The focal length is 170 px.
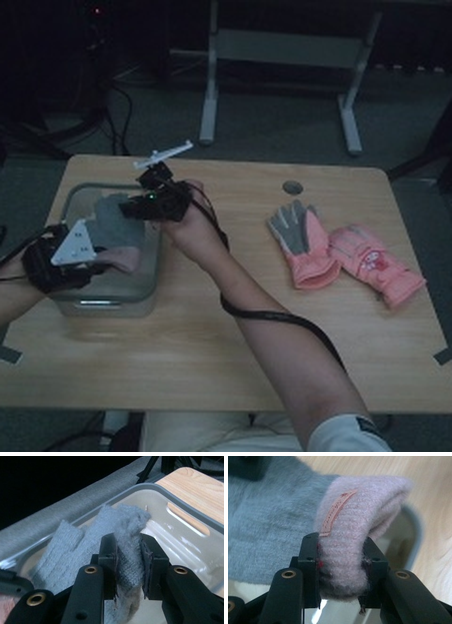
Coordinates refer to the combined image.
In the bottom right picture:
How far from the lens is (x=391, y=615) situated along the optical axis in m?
0.069

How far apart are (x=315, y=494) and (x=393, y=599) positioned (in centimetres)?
11.5

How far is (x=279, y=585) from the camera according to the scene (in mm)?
61

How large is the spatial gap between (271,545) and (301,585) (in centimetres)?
8.2

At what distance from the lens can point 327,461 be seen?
0.347 meters

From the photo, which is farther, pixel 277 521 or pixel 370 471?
pixel 370 471

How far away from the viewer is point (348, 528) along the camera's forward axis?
95mm

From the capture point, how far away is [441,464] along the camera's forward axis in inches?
10.72

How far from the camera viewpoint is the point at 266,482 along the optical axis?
0.148m

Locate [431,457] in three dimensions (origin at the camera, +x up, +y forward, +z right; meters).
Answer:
(0.128, 0.282, 0.139)

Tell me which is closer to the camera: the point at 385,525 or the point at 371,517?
the point at 371,517

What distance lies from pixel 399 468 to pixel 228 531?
26.8cm

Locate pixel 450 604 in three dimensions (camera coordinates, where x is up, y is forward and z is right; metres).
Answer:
(-0.070, 0.201, 0.119)

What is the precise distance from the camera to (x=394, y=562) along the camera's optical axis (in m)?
0.231

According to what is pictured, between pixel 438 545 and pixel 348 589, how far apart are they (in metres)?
0.187

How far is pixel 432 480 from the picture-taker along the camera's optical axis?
0.873 feet

